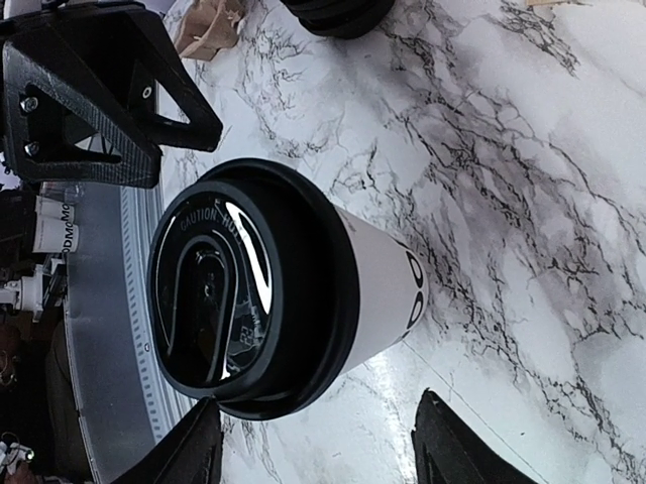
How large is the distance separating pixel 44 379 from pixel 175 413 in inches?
30.98

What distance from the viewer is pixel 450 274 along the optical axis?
7.02 inches

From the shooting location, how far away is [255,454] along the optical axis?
0.814 feet

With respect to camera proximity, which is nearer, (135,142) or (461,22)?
(135,142)

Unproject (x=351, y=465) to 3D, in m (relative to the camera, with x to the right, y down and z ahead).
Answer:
(0.025, 0.149, 0.196)

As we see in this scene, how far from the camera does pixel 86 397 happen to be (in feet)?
1.77

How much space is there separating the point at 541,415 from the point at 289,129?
10.21 inches

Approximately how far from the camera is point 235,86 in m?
0.33

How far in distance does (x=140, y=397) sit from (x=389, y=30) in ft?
1.58

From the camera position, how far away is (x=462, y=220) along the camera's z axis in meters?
0.18

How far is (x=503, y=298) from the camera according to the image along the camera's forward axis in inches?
6.27

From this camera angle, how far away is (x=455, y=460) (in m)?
0.06

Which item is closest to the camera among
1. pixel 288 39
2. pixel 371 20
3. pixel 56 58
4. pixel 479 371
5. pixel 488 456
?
pixel 488 456

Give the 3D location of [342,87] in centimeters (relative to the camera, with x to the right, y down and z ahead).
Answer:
(2.1, -11.2, 24.0)

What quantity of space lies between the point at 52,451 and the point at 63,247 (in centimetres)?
58.2

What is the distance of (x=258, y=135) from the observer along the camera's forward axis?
0.29 m

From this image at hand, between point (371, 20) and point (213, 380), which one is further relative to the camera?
point (371, 20)

